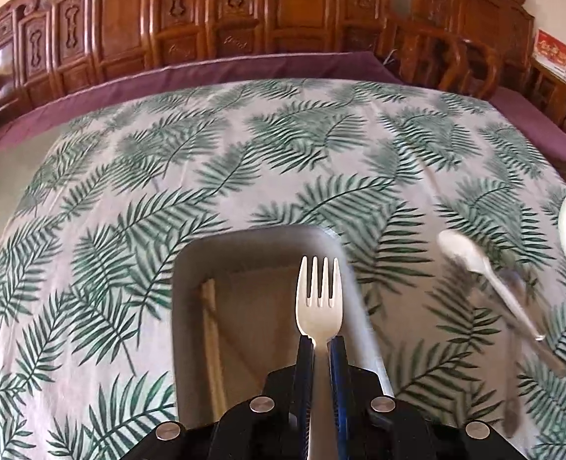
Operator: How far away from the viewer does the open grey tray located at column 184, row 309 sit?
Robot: about 0.201 m
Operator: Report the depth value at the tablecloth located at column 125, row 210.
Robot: about 0.322 m
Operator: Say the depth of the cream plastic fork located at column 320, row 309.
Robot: about 0.150 m
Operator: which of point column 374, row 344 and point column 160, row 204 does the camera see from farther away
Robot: point column 160, row 204
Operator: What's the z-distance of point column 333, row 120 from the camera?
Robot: about 0.445 m
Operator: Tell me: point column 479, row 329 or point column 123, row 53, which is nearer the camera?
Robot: point column 479, row 329
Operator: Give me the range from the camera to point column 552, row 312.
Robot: about 0.225 m
